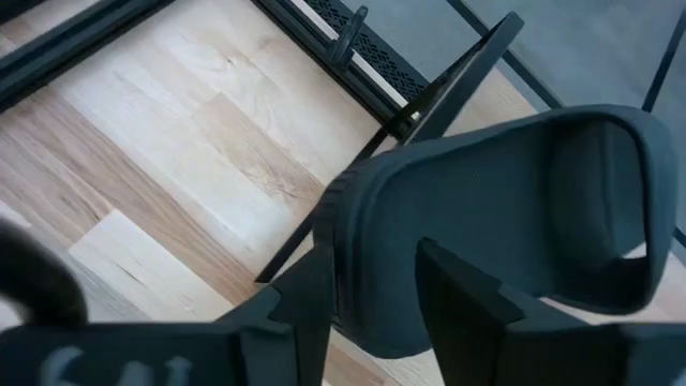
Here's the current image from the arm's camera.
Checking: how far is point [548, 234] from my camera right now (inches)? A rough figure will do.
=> Point [548, 234] sits about 7 inches away.
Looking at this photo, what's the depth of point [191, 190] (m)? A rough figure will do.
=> It's roughly 0.29 metres from the lens.
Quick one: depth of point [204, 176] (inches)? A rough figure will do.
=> Point [204, 176] sits about 12 inches away.
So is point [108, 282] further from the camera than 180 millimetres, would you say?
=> Yes.
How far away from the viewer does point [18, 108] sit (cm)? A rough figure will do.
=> I'd say 26 centimetres.
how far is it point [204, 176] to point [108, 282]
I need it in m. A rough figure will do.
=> Close to 0.11 metres.
